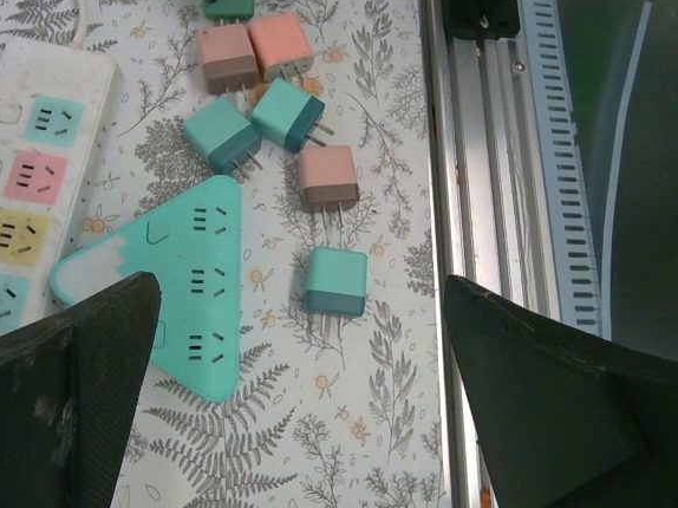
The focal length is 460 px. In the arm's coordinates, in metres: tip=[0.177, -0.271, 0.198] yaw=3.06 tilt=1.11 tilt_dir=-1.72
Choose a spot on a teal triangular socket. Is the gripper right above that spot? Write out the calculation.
Teal triangular socket: pixel (195, 282)
Going straight down, the gripper lands at: (270, 313)
Offset right in the picture ≈ -0.051 m
Offset up in the picture ≈ 0.018 m
Picture right, in the arm's axes = (cos(yaw), sin(yaw)) = (cos(3.06), sin(3.06)) = (-0.997, 0.082)
Picture up, in the arm's axes = (-sin(yaw), cos(yaw)) = (-0.082, -0.997)
Move = offset right × picture right + offset up × picture up = -0.051 × (-0.997, 0.082) + 0.018 × (-0.082, -0.997) = (0.049, -0.022) m
Target = tip + move = (0.177, -0.271) + (0.049, -0.022) = (0.226, -0.293) m
Distance to move = √(0.049² + (-0.022)²) = 0.054 m
Lined up (within 0.02 m)? 0.054 ≥ 0.02, so no
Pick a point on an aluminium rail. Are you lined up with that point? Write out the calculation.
Aluminium rail: pixel (489, 176)
Going straight down, the gripper lands at: (270, 313)
Offset right in the picture ≈ 0.184 m
Offset up in the picture ≈ 0.115 m
Picture right, in the arm's axes = (cos(yaw), sin(yaw)) = (cos(3.06), sin(3.06)) = (-0.997, 0.082)
Picture up, in the arm's axes = (-sin(yaw), cos(yaw)) = (-0.082, -0.997)
Move = offset right × picture right + offset up × picture up = 0.184 × (-0.997, 0.082) + 0.115 × (-0.082, -0.997) = (-0.193, -0.100) m
Target = tip + move = (0.177, -0.271) + (-0.193, -0.100) = (-0.016, -0.371) m
Distance to move = √((-0.193)² + (-0.100)²) = 0.217 m
Lined up (within 0.02 m)? 0.217 ≥ 0.02, so no
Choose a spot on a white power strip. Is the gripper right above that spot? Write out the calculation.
White power strip: pixel (21, 176)
Going straight down, the gripper lands at: (270, 313)
Offset right in the picture ≈ -0.170 m
Offset up in the picture ≈ 0.087 m
Picture right, in the arm's axes = (cos(yaw), sin(yaw)) = (cos(3.06), sin(3.06)) = (-0.997, 0.082)
Picture up, in the arm's axes = (-sin(yaw), cos(yaw)) = (-0.082, -0.997)
Move = offset right × picture right + offset up × picture up = -0.170 × (-0.997, 0.082) + 0.087 × (-0.082, -0.997) = (0.162, -0.101) m
Target = tip + move = (0.177, -0.271) + (0.162, -0.101) = (0.339, -0.372) m
Distance to move = √(0.162² + (-0.101)²) = 0.191 m
Lined up (within 0.02 m)? 0.191 ≥ 0.02, so no
